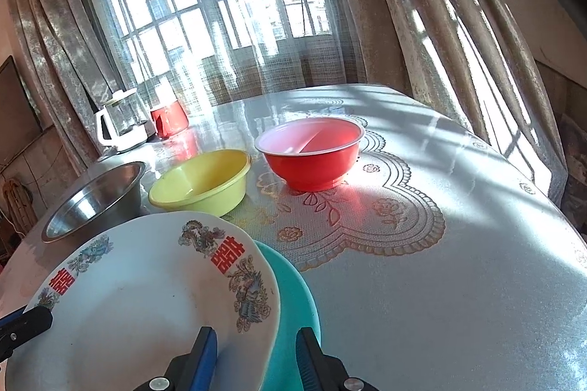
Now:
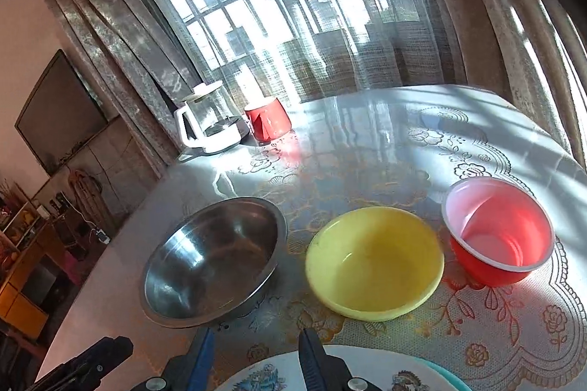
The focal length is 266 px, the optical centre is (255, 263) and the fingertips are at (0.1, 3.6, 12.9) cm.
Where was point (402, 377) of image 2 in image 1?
[189, 225]
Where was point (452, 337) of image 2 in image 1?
[266, 225]
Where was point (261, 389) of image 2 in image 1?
[96, 252]
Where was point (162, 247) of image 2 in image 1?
[63, 205]
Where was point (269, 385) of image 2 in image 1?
[102, 248]
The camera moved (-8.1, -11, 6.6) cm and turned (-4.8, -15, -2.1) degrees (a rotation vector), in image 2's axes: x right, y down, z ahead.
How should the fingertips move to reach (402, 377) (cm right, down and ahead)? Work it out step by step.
Same point in image 1: (189, 225)
Lens distortion: too large to triangulate
Depth by eye ≈ 12.5 cm
Right of the camera ≈ 8.4 cm
Down from the camera ≈ 6.5 cm
Offset = (right, down, depth) - fingertips = (8.4, 6.5, 12.5) - (0.1, 3.6, 12.9) = (8.3, 2.9, -0.4) cm
Would the fingertips close on that exact spot? no
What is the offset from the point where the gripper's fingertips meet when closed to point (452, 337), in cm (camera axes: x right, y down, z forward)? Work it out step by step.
Same point in image 1: (266, 225)
Lens distortion: too large to triangulate
Depth by eye ≈ 15.9 cm
Right of the camera ≈ 15.4 cm
Down from the camera ≈ 5.7 cm
Offset = (right, down, depth) - fingertips = (15.4, 5.7, 15.9) - (0.1, 3.6, 12.9) = (15.3, 2.1, 3.0) cm
Would the fingertips close on that exact spot? no
